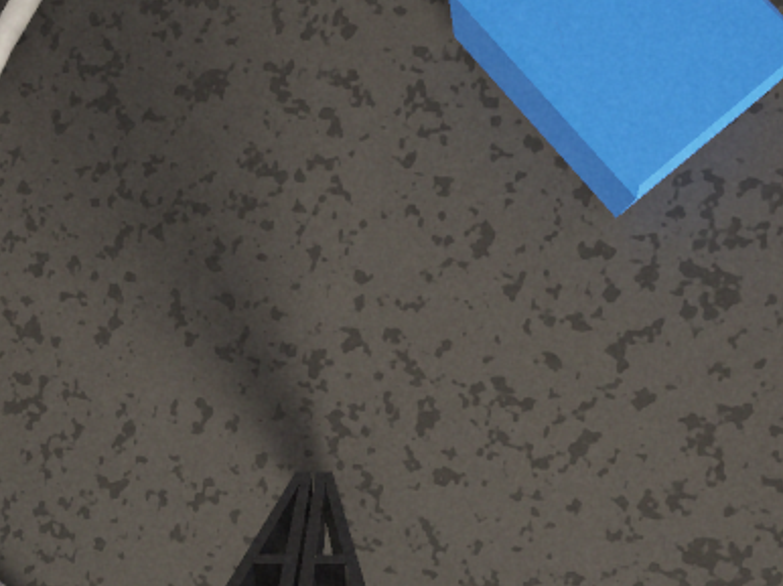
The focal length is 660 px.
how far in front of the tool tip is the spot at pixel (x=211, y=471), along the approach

0.8cm

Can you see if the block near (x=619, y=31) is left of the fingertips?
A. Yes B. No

B. No

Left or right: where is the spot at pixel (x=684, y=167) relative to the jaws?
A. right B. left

A. right

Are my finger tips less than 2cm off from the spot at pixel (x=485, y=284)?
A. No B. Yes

A. No

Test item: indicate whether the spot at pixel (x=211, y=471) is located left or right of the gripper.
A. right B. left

B. left

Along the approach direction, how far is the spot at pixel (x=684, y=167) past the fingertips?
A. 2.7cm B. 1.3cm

B. 1.3cm

